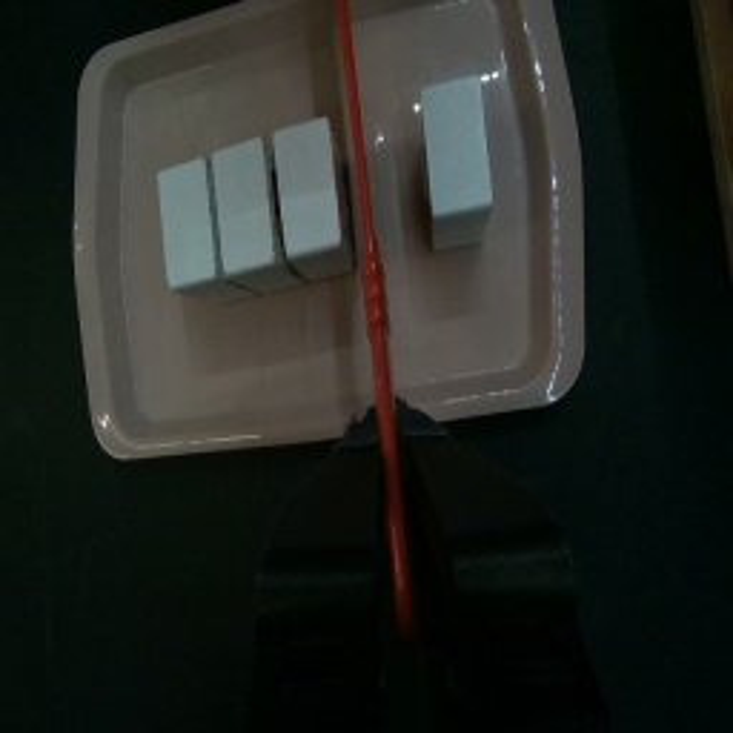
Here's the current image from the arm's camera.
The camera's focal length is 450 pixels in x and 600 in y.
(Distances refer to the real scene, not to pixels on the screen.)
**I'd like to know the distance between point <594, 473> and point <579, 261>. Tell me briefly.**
Close to 63 millimeters.

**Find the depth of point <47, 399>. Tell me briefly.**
Close to 222 millimeters.

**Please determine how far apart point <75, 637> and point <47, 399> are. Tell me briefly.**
Around 87 millimeters.

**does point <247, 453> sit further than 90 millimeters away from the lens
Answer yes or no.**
Yes.

